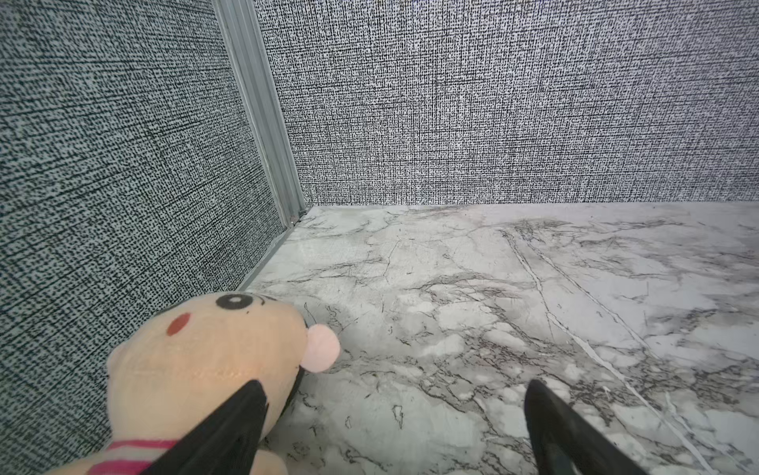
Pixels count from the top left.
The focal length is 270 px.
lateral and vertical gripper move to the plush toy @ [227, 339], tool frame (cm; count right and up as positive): [-10, -4]
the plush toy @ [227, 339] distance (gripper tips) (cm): 12
